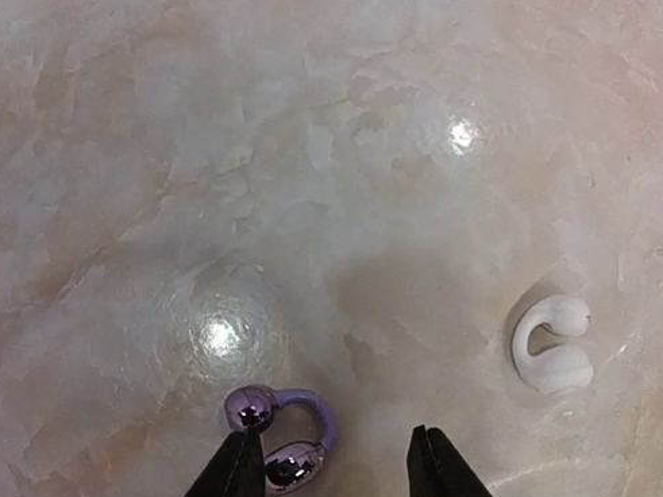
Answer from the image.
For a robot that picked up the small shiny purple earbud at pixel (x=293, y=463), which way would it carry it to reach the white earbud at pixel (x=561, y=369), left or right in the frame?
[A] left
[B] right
[B]
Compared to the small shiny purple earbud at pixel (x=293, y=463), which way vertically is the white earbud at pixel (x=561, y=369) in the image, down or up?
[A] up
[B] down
[A]
